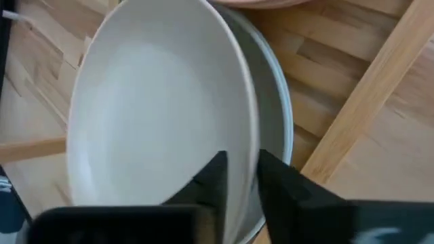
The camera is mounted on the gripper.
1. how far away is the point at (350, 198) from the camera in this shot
139 millimetres
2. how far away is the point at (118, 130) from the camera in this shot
202 millimetres
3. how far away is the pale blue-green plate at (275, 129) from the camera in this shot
155 millimetres
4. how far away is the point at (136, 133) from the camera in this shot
195 millimetres
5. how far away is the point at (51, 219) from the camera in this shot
35 millimetres
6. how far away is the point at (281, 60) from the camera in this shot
156 millimetres
